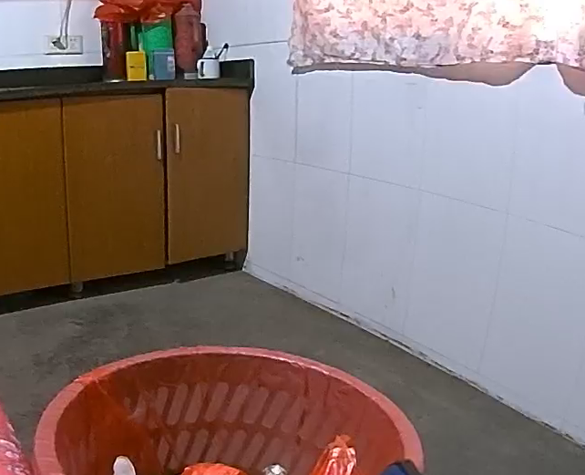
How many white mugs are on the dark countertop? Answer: There is one white mug on the countertop.
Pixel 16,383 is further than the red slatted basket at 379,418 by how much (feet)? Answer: About 2.9ft.
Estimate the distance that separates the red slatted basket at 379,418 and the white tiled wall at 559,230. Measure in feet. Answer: About 3.4ft.
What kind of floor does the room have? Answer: The room has a plain grey floor that looks like bare concrete.
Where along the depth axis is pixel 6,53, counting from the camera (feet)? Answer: About 6.6ft.
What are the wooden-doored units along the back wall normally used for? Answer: Storing household items
